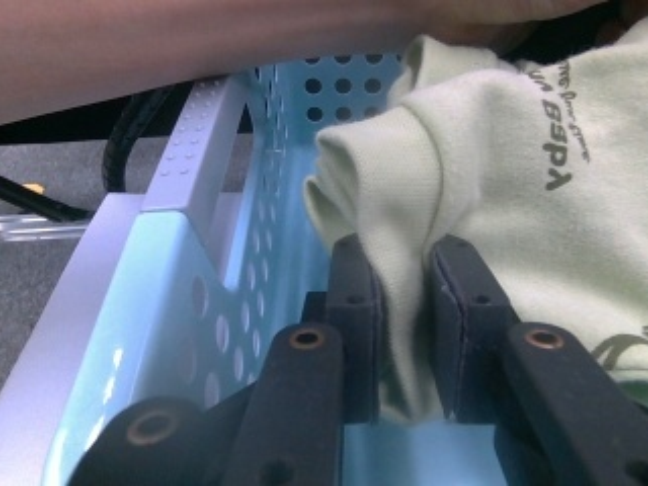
Would you say the spot at pixel (489, 412) lies more than 5cm from where the camera is?
[A] Yes [B] No
Answer: A
Estimate the distance from the camera to the spot at pixel (67, 219).
[A] 257cm [B] 378cm [C] 175cm [D] 119cm
Answer: D
depth of the spot at pixel (361, 39)
[A] 7cm [B] 2cm [C] 13cm [D] 4cm
Answer: C
How far off is the spot at pixel (444, 248) from whoever took this picture?
[A] 9cm [B] 18cm [C] 35cm
Answer: A
